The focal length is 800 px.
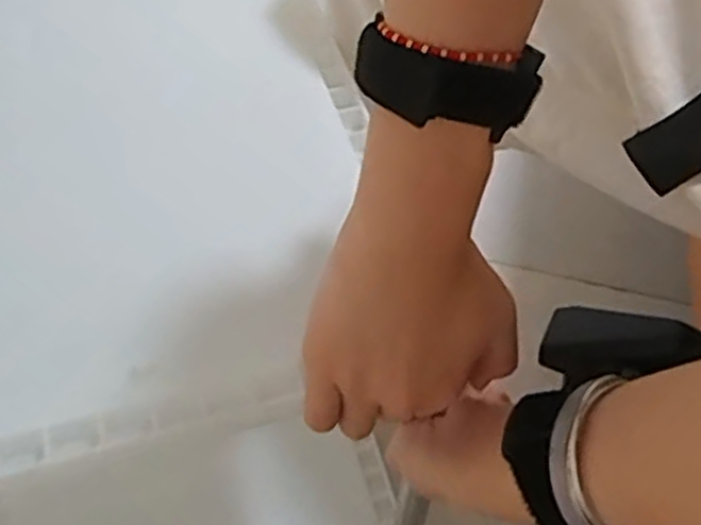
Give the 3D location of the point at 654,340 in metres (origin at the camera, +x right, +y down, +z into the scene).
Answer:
(0.124, 0.031, 0.318)

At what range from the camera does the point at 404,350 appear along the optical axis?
1.073ft

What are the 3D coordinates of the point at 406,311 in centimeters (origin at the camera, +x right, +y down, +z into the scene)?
(2.3, 1.9, 31.8)

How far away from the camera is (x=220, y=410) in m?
0.36

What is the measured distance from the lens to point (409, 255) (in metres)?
0.30

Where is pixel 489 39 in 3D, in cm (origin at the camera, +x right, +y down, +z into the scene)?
(4.4, -7.1, 24.4)

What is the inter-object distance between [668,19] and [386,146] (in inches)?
6.42

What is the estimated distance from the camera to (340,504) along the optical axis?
636 mm

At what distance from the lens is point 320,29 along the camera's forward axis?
1.692ft

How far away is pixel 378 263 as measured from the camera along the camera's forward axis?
0.31 metres

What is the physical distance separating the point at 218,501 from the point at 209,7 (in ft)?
1.20

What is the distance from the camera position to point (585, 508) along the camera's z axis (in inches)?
11.38

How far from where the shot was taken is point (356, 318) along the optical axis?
31.9cm

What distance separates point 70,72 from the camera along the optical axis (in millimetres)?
541

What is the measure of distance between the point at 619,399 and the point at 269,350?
0.16 meters

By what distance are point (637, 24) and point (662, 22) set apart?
1.1 centimetres
